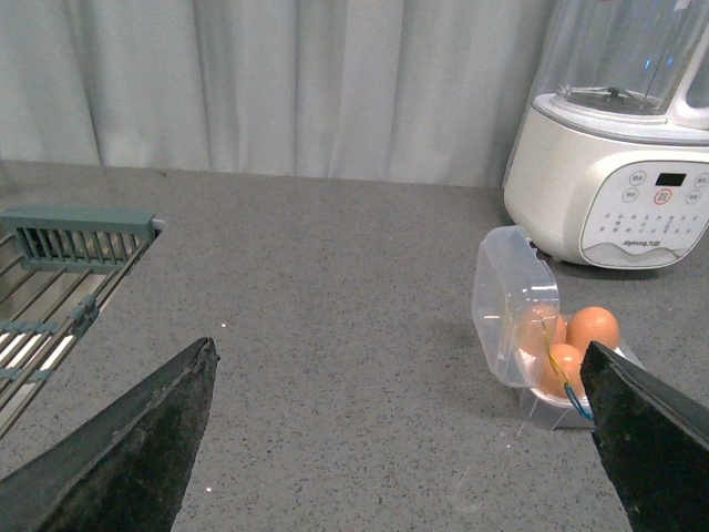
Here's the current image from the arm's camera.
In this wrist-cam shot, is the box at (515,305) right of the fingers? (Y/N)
Y
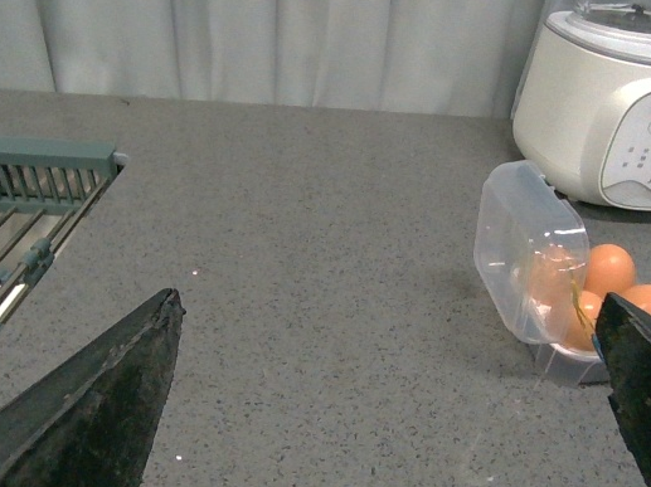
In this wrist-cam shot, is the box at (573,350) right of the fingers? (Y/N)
Y
